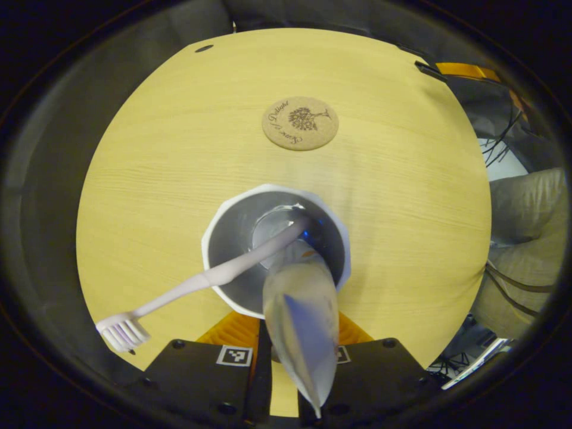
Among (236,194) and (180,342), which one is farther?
(236,194)

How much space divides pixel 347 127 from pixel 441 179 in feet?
0.526

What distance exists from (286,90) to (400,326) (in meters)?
0.429

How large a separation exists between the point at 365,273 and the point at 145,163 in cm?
37.7

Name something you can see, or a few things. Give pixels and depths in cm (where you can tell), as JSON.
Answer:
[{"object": "round cork coaster", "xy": [300, 123], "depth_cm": 22.6}, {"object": "white cup", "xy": [229, 229]}, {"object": "white toothbrush", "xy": [214, 277]}, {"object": "pale toothpaste tube", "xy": [301, 316]}, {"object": "wooden desktop", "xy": [154, 179], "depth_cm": 23.9}]

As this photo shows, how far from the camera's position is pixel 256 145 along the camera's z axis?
229mm

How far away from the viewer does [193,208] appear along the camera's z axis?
0.227 m

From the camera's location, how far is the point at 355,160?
21.6 cm

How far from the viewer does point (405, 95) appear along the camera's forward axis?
0.725ft

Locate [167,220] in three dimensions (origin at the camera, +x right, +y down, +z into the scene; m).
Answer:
(-0.166, 0.008, 0.229)

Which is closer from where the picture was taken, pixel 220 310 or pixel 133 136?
pixel 220 310

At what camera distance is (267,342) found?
0.072 meters

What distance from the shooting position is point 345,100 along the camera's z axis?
0.226 m

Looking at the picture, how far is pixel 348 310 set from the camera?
0.199 m

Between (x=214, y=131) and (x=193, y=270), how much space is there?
22.1cm

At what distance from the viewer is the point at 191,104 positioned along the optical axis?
0.250 metres

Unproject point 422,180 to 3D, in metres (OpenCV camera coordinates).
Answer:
(0.183, -0.052, 0.204)

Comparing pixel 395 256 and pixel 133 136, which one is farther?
pixel 133 136
